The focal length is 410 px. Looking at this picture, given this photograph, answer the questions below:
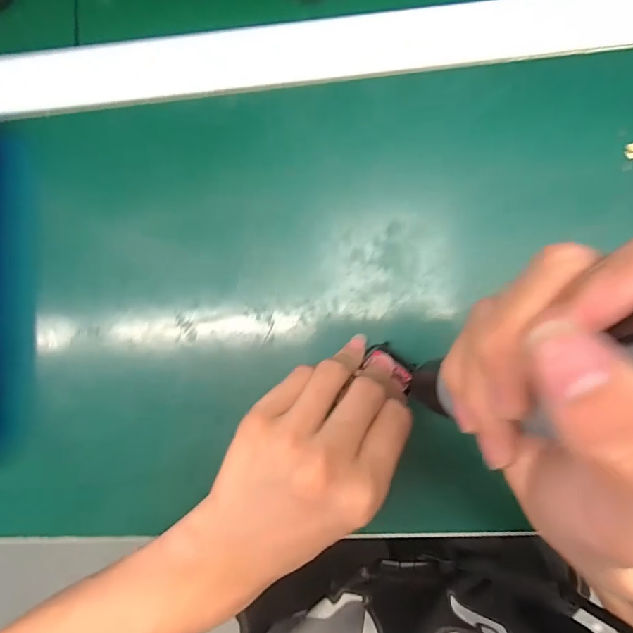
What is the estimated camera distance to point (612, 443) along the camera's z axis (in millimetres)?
84

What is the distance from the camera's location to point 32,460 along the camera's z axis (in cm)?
29.7

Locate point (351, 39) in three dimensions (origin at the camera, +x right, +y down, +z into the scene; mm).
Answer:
(46, -379, 554)

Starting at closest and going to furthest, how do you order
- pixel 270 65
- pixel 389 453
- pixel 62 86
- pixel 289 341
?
1. pixel 389 453
2. pixel 289 341
3. pixel 62 86
4. pixel 270 65

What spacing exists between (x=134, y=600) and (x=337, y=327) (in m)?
0.188

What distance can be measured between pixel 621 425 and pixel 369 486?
114 mm

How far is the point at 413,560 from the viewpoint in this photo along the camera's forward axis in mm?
320

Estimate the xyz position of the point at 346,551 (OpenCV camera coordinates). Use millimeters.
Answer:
(26, 224, 399)

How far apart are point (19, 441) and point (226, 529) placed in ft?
0.646

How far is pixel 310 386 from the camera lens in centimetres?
20.7

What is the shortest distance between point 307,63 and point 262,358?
1.489ft

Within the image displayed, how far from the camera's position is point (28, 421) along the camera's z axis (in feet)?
0.962

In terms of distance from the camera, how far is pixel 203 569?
0.204 metres

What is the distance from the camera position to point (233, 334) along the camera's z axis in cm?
26.9

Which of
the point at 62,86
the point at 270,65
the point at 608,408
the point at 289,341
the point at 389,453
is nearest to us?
the point at 608,408

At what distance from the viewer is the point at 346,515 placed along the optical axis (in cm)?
17.5

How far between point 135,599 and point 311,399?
0.472ft

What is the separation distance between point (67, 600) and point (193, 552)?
8.9 cm

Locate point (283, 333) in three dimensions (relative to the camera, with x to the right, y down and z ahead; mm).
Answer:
(-23, 11, 268)

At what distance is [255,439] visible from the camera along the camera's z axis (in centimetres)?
19.5

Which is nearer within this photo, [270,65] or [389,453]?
[389,453]

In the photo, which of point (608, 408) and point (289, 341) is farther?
point (289, 341)

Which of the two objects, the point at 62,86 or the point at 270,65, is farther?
the point at 270,65
